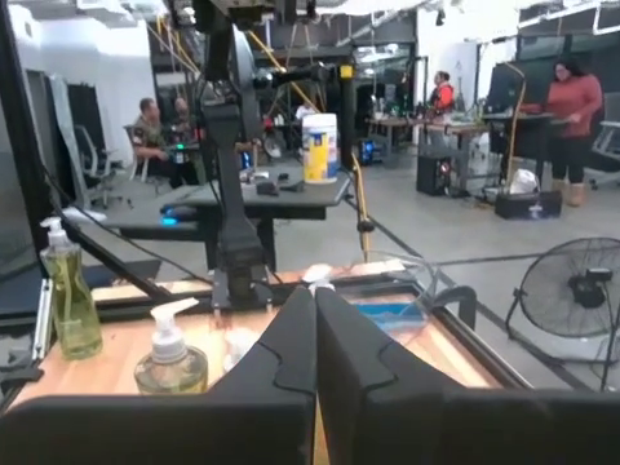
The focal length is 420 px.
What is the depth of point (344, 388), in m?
0.07
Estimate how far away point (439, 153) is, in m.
5.15
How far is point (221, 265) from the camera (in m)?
0.87
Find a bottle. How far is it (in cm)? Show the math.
Pixel: (74, 311)
Edge pixels: (50, 217), (85, 356)
Size in the image = √((85 − 50)² + (356 − 217)²) = 143 px
Physical size ≈ 25.0 cm
Distance from the camera = focal length × physical size / size in the image = 420 × 25.0 / 143 = 73.4 cm
